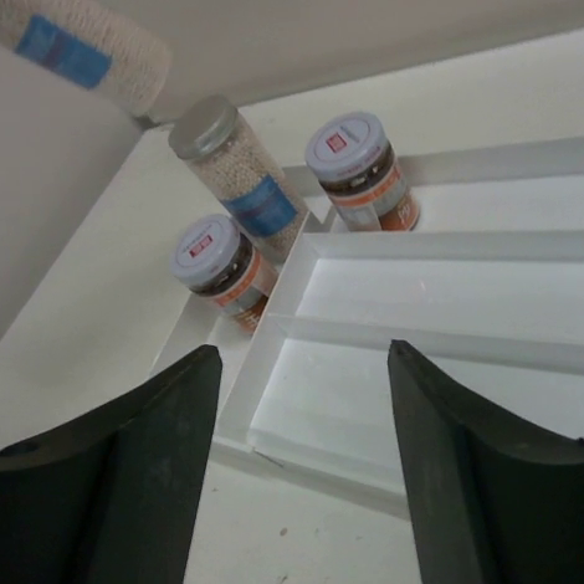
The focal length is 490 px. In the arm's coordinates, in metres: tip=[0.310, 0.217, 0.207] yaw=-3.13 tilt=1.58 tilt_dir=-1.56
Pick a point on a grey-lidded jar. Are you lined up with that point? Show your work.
Grey-lidded jar: pixel (211, 136)
Where the gripper would land, going straight down: (464, 513)
Offset right in the image ≈ -0.098 m
Offset up in the image ≈ 0.236 m
Image right, in the arm's axes = (cos(yaw), sin(yaw)) = (cos(-3.13), sin(-3.13)) = (-1.000, -0.012)
Image up, in the arm's axes = (-sin(yaw), cos(yaw)) = (0.012, -1.000)
Move = offset right * image right + offset up * image up = -0.098 * (-1.000, -0.012) + 0.236 * (0.012, -1.000) = (0.101, -0.235) m
Target = tip + move = (0.310, 0.217) + (0.101, -0.235) = (0.411, -0.018) m
Length of the move = sqrt(0.101^2 + (-0.235)^2) = 0.256 m
Lined up (within 0.02 m)? 0.256 >= 0.02, so no
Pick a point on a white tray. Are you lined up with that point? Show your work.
White tray: pixel (526, 282)
Where the gripper would land, going straight down: (464, 513)
Offset right in the image ≈ 0.073 m
Offset up in the image ≈ 0.140 m
Image right, in the arm's axes = (cos(yaw), sin(yaw)) = (cos(-3.13), sin(-3.13)) = (-1.000, -0.012)
Image up, in the arm's axes = (-sin(yaw), cos(yaw)) = (0.012, -1.000)
Move = offset right * image right + offset up * image up = 0.073 * (-1.000, -0.012) + 0.140 * (0.012, -1.000) = (-0.071, -0.141) m
Target = tip + move = (0.310, 0.217) + (-0.071, -0.141) = (0.239, 0.076) m
Length of the move = sqrt((-0.071)^2 + (-0.141)^2) = 0.158 m
Lined up (within 0.02 m)? 0.158 >= 0.02, so no
